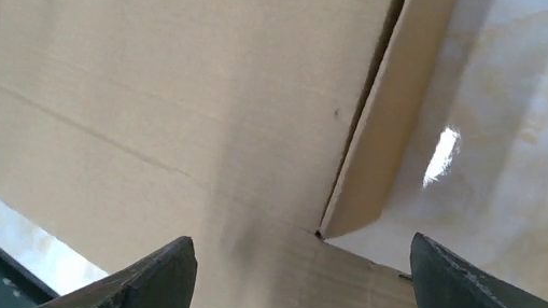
you're the gripper. is the cardboard at (167, 87) less than 0.06 m from your fingertips?
1: Yes
2: No
Answer:
2
